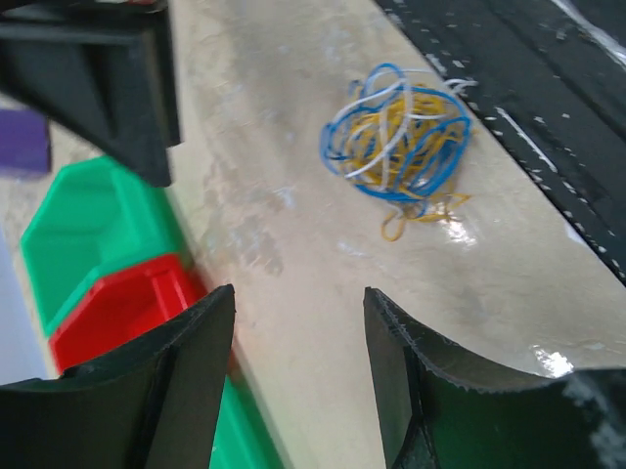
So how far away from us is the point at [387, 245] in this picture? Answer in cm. 25.9 cm
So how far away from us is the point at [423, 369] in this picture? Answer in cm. 7.7 cm
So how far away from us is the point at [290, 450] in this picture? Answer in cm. 31.7 cm
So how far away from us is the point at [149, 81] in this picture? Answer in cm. 16.2 cm
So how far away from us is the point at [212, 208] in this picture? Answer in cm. 35.9 cm
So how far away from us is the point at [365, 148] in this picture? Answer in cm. 21.8 cm
